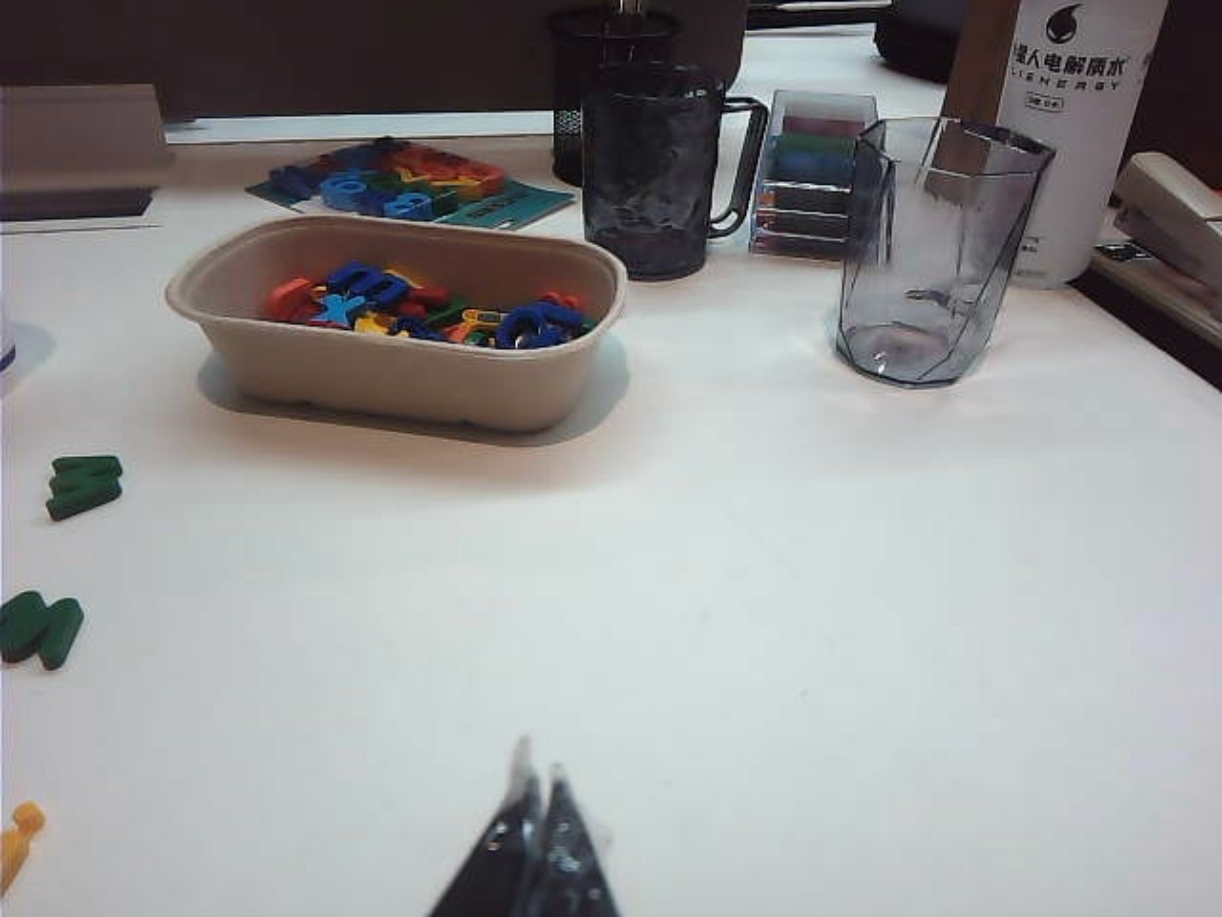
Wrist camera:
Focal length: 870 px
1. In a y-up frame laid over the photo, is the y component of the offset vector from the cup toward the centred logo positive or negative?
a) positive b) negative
a
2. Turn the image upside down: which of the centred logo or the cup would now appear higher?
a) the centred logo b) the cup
b
